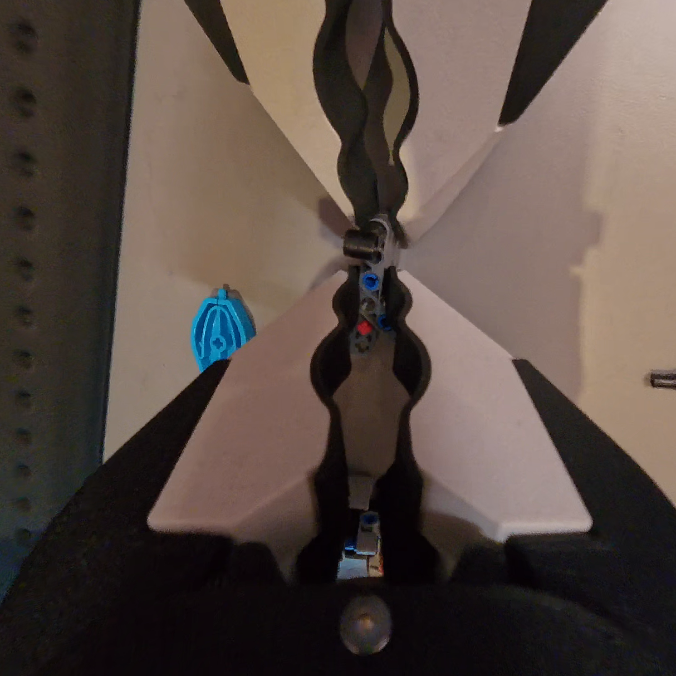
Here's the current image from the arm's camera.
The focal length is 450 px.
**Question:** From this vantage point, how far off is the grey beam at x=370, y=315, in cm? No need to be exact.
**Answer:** The depth is 15 cm.

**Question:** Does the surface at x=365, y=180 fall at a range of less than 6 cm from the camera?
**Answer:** no

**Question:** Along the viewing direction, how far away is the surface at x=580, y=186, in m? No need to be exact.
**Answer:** About 0.14 m from the camera.

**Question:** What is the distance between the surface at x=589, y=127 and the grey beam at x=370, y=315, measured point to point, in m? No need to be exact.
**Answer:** I get 0.09 m.

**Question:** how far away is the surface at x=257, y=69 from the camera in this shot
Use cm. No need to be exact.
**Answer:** Somewhere near 10 cm.

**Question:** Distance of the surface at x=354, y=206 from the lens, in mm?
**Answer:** Around 131 mm.

